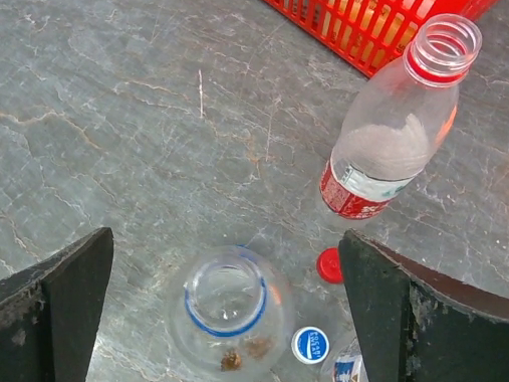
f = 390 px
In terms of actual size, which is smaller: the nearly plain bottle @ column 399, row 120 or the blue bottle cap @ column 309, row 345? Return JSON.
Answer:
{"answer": "blue bottle cap"}
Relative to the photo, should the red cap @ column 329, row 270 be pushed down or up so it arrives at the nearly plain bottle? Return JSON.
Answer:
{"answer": "up"}
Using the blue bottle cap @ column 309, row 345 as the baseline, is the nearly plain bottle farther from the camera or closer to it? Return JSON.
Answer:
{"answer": "closer"}
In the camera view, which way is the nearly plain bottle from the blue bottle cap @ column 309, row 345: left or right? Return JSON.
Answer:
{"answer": "right"}
